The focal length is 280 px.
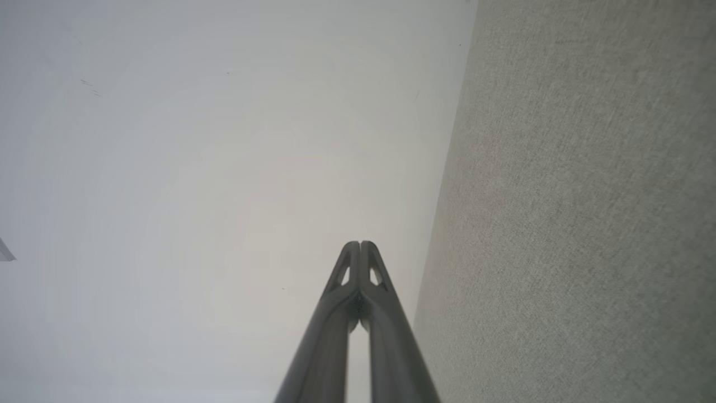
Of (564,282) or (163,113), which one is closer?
(564,282)

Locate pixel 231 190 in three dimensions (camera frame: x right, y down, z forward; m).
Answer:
(-0.226, -0.019, 0.493)

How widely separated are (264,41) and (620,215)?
471 mm

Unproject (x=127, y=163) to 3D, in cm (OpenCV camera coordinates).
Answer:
(-38.9, -6.4, 45.6)

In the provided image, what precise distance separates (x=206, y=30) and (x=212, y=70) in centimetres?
5.5

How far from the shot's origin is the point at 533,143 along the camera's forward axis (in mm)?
194

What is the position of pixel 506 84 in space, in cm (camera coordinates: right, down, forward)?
(12.7, -9.9, 23.3)

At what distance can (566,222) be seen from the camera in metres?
0.163

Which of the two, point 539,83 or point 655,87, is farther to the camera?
point 539,83

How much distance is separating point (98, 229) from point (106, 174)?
115 millimetres

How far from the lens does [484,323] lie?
0.263 metres

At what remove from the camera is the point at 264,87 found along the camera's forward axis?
17.37 inches

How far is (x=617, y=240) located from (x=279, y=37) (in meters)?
0.467

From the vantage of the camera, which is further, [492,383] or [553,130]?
[492,383]

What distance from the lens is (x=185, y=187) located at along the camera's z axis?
0.482 meters

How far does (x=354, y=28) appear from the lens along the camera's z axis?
42.5 cm

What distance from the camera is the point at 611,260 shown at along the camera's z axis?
134 millimetres

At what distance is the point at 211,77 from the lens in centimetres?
42.7

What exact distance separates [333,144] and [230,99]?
0.589ft

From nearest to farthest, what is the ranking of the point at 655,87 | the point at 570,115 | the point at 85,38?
the point at 655,87 → the point at 570,115 → the point at 85,38

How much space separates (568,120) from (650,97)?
48 millimetres

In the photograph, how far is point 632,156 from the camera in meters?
0.123

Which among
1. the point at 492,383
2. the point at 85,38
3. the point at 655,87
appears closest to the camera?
the point at 655,87
